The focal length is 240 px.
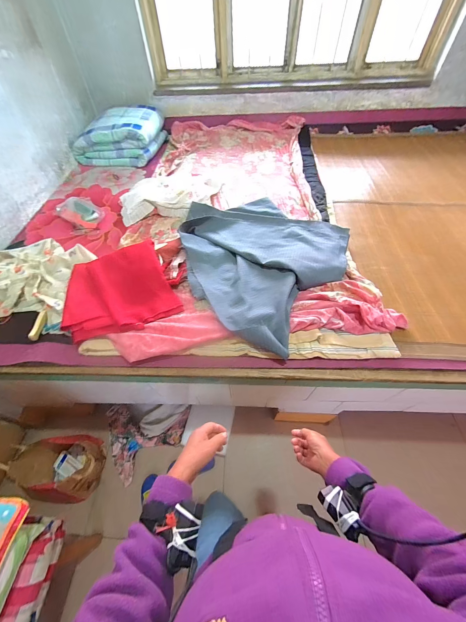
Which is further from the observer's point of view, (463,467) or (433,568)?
(463,467)

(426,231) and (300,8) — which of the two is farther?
(300,8)

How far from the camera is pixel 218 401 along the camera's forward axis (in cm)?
129.7

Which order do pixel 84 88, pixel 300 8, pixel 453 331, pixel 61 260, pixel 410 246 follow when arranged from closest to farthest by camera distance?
pixel 453 331, pixel 61 260, pixel 410 246, pixel 300 8, pixel 84 88

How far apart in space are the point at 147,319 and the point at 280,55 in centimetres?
209.6

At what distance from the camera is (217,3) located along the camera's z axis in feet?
4.94

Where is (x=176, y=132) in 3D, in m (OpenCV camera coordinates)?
(-0.414, -1.317, 1.789)

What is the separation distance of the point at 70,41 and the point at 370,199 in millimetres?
2052

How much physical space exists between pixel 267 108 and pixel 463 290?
1770mm

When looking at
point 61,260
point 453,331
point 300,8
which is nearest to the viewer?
point 453,331

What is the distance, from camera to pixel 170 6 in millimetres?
1526

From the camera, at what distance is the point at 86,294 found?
0.88 metres

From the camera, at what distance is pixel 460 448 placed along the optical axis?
3.768 feet

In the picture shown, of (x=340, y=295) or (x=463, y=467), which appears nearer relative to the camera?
(x=340, y=295)

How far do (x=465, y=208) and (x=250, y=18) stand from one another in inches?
68.79

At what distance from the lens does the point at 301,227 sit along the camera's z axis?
3.587ft

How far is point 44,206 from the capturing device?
131.5 cm

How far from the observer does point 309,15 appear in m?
1.53

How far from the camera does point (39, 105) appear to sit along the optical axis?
1276 mm

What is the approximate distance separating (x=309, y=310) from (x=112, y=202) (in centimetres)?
117.5

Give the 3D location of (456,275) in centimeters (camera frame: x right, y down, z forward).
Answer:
(88.6, -14.2, 96.1)

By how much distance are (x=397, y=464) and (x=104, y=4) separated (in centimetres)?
301.5

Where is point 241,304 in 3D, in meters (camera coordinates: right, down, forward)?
(0.028, -0.022, 0.820)
